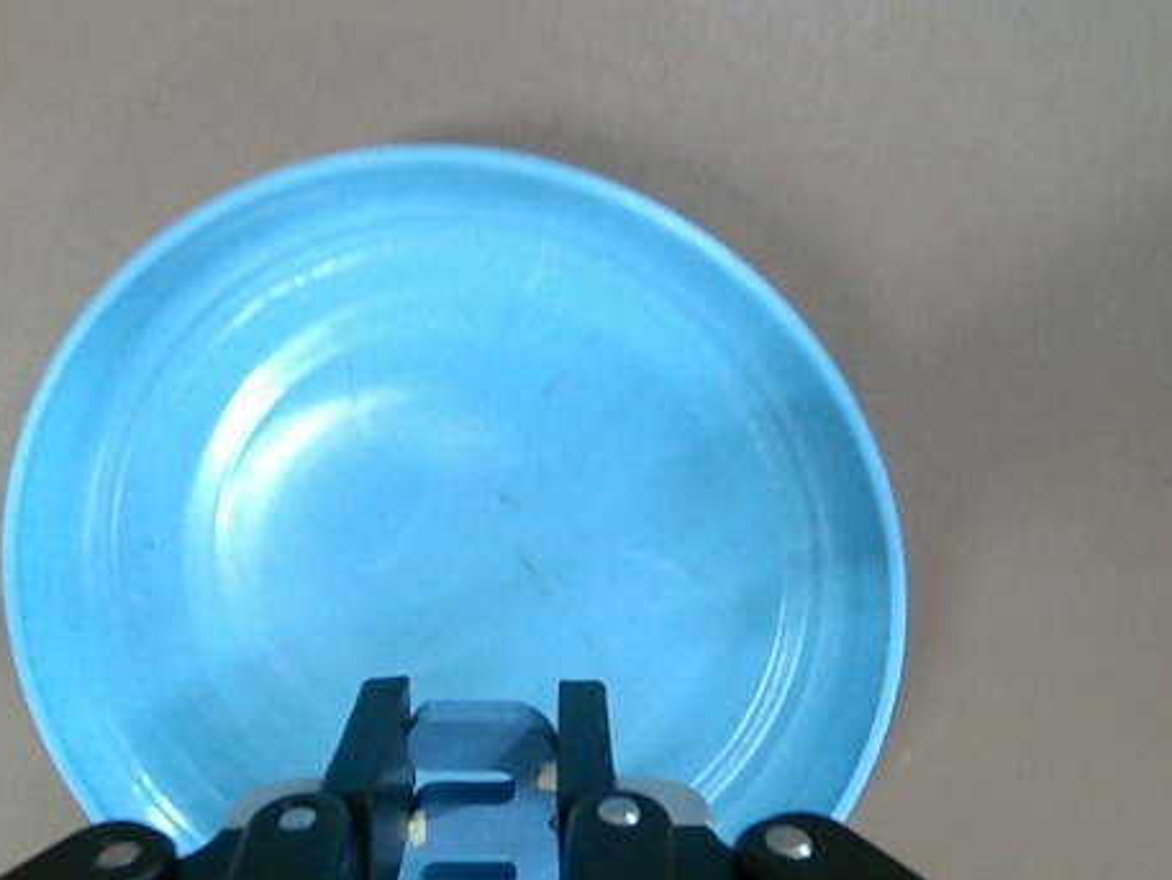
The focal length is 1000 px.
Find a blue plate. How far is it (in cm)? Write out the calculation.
Pixel: (452, 419)
Opposite edges: (8, 505), (885, 480)
Size in the image = sqrt((885 - 8)^2 + (505 - 480)^2) = 877 px
Actual size: about 19.0 cm
Depth = focal length * actual size / size in the image = 1000 * 19.0 / 877 = 21.7 cm
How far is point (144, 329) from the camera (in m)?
0.218
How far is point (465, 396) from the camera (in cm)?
22.6
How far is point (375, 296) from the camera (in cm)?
22.2
